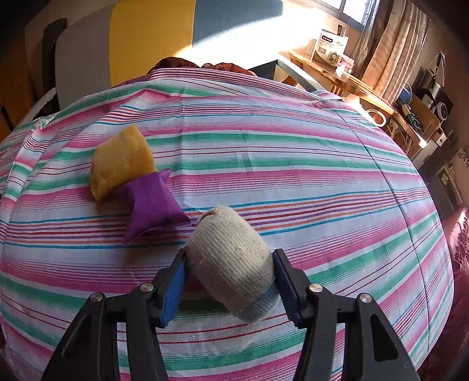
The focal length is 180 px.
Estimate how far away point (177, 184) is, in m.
0.171
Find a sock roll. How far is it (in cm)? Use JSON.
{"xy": [232, 261], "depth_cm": 10.1}
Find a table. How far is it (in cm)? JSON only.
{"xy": [293, 152], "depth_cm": 21.8}
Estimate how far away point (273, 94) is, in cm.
33.6
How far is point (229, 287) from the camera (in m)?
0.098
